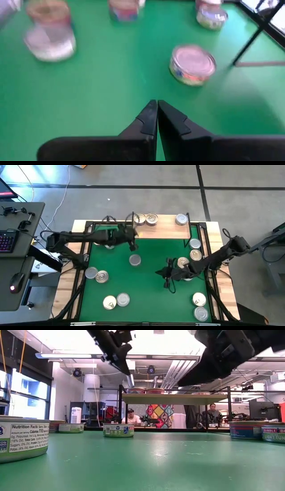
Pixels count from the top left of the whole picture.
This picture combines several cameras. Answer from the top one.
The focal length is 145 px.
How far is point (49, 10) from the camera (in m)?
0.305
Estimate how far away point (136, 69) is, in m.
0.292
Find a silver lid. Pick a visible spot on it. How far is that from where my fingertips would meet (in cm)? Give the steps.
Where the fingertips would meet: pixel (159, 105), depth ~ 10.9 cm
Silver lid: pixel (192, 64), depth ~ 27.5 cm
Forward = object depth - fingertip depth = 27.5 - 10.9 = 16.6 cm
Right of the fingertips ~ 7.9 cm
Down from the fingertips ~ -5.0 cm
Straight-line distance = sqrt(forward**2 + right**2 + down**2) = sqrt(16.6**2 + 7.9**2 + (-5.0)**2) = 19.1 cm
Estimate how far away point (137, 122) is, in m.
0.069
